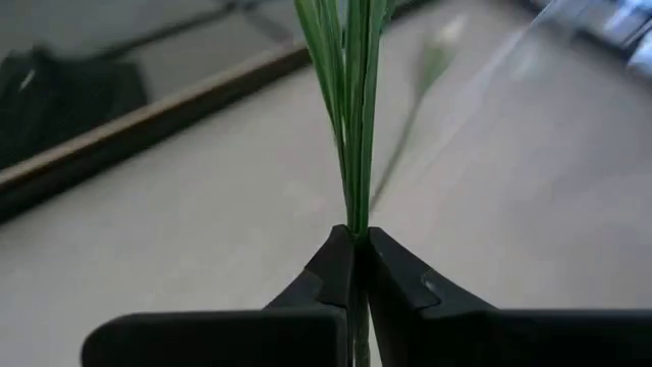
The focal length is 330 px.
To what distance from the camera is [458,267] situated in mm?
280

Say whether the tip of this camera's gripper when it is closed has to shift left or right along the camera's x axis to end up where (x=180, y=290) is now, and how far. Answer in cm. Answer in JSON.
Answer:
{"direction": "left", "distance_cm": 11.3}

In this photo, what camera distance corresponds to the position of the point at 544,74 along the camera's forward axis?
1.537 ft

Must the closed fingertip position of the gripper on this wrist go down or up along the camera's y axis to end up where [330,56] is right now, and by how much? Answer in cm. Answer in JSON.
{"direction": "up", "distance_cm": 5.6}

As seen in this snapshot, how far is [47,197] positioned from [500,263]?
36.8 centimetres

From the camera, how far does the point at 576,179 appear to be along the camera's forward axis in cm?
36.0

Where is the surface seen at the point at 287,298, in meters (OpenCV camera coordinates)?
(-0.008, 0.021, 0.062)

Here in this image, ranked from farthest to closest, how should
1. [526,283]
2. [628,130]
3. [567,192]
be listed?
[628,130] > [567,192] > [526,283]

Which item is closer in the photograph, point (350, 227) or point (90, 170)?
point (350, 227)

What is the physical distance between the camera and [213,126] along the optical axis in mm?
315

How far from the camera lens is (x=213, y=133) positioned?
0.31 meters

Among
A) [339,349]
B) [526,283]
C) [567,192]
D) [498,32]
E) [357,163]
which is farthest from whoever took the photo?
[498,32]

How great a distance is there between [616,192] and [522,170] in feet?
0.36

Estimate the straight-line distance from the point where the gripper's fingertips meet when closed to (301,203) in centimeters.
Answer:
18.2

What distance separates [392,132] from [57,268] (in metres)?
0.31

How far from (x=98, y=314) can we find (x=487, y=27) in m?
0.61

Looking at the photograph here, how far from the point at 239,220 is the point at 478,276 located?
0.20 m

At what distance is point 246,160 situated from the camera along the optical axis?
0.30 meters

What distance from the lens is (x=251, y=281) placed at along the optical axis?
9.45 inches

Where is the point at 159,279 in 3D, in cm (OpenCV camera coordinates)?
(-11.8, 6.5, 22.8)

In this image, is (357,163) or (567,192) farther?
(567,192)

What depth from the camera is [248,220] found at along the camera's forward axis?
0.27m

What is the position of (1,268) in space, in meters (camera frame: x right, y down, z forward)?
(-0.212, 0.053, 0.212)

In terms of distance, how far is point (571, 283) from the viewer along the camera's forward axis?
11.40 inches

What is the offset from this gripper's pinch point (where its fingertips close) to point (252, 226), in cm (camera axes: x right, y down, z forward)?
(-7.2, 1.3, 15.6)

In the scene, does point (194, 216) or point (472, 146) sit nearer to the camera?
point (194, 216)

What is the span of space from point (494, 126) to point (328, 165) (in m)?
0.21
